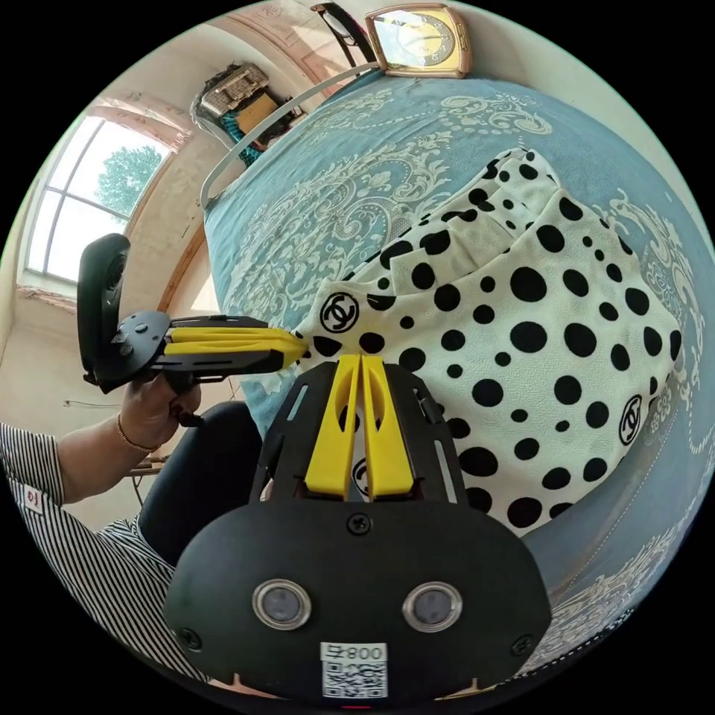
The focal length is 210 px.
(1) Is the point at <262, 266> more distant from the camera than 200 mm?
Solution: Yes.
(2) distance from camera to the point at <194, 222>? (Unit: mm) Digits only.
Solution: 2238
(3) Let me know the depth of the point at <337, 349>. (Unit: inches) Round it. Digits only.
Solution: 9
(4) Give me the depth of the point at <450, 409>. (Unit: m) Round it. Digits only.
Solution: 0.20
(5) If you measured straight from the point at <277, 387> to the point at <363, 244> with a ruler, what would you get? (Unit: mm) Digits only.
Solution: 254
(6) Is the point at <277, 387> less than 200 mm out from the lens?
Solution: No.
